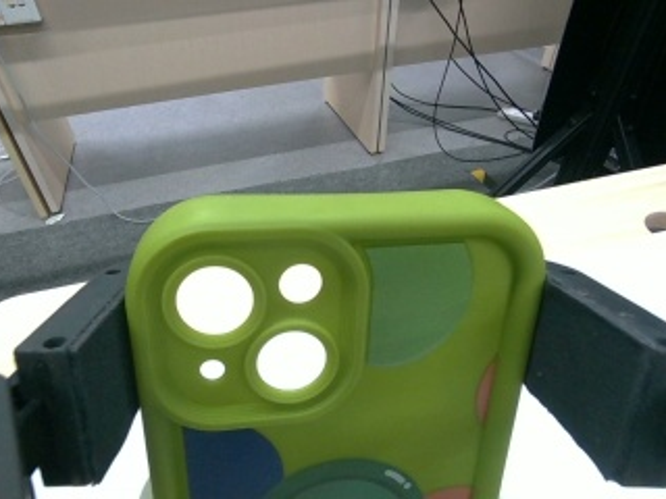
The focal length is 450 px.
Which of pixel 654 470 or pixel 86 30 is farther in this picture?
pixel 86 30

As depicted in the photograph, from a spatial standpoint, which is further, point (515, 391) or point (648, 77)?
point (648, 77)

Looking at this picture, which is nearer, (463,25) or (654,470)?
(654,470)

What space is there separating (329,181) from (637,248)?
1301mm

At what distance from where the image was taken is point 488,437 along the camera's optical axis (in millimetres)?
94

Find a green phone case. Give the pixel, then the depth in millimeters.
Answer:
(338, 344), 82 millimeters

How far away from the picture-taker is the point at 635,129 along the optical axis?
4.176ft

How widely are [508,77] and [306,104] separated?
97.0 cm

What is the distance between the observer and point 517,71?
2.27 meters

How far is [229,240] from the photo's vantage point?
0.07 m

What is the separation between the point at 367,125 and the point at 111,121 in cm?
119.4

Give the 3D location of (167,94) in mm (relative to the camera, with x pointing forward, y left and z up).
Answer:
(1394, 526, 492)

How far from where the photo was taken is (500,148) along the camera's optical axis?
1.75 meters

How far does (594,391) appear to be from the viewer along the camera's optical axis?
0.08 meters

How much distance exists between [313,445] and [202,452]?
0.069ft

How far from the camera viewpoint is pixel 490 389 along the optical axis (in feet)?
0.30

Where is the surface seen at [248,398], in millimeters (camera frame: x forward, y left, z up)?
(82, 16, -27)

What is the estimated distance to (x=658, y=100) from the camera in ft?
3.95
